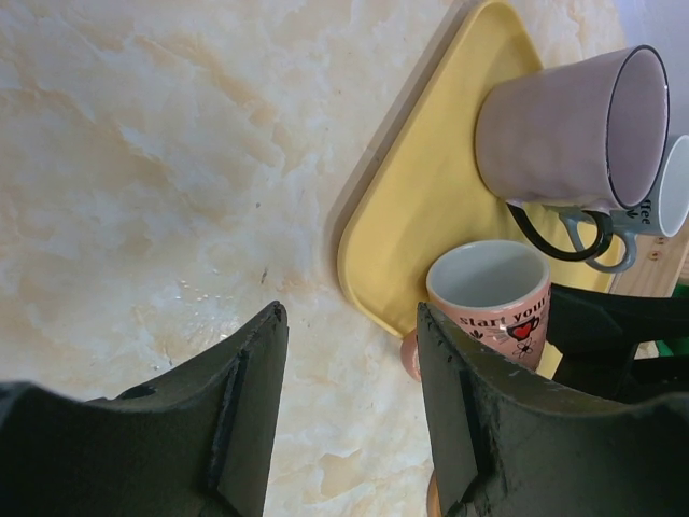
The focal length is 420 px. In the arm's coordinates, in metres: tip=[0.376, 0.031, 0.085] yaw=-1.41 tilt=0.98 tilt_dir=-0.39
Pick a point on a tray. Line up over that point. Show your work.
Tray: at (415, 205)
Spot straight below the gripper: (266, 289)
Offset right in the image ~ 0.096 m
Offset up in the image ~ 0.043 m
Image right, in the arm's axes = (cos(yaw), sin(yaw)) = (cos(-1.41), sin(-1.41)) = (0.160, -0.987)
Image up, in the arm's axes = (-sin(yaw), cos(yaw)) = (0.987, 0.160)
Move = offset right * image right + offset up * image up = 0.096 * (0.160, -0.987) + 0.043 * (0.987, 0.160) = (0.058, -0.088) m
New position = tip + move = (0.376, 0.031) + (0.058, -0.088) = (0.434, -0.057) m
Length of the move = sqrt(0.058**2 + (-0.088)**2) = 0.105 m
Lined up already (within 0.02 m)? 0.105 >= 0.02, so no
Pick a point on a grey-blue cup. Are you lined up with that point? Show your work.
Grey-blue cup: at (659, 194)
Spot straight below the gripper: (266, 289)
Offset right in the image ~ 0.228 m
Offset up in the image ~ 0.049 m
Image right, in the arm's axes = (cos(yaw), sin(yaw)) = (cos(-1.41), sin(-1.41)) = (0.160, -0.987)
Image up, in the arm's axes = (-sin(yaw), cos(yaw)) = (0.987, 0.160)
Move = offset right * image right + offset up * image up = 0.228 * (0.160, -0.987) + 0.049 * (0.987, 0.160) = (0.085, -0.217) m
New position = tip + move = (0.376, 0.031) + (0.085, -0.217) = (0.461, -0.186) m
Length of the move = sqrt(0.085**2 + (-0.217)**2) = 0.233 m
Lined up (within 0.02 m)? 0.233 >= 0.02, so no
